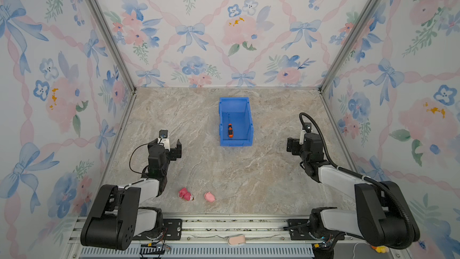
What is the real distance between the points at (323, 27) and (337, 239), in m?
0.903
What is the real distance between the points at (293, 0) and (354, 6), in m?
0.274
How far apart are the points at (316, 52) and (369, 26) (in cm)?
24.0
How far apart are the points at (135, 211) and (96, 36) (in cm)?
80.9
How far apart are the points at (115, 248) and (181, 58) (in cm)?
89.3
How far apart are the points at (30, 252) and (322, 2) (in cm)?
137.0
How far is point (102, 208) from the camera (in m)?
0.444
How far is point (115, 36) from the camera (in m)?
0.993
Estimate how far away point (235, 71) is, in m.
1.168
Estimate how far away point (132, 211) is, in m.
0.447
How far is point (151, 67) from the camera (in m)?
1.151
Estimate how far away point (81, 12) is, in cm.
80.8
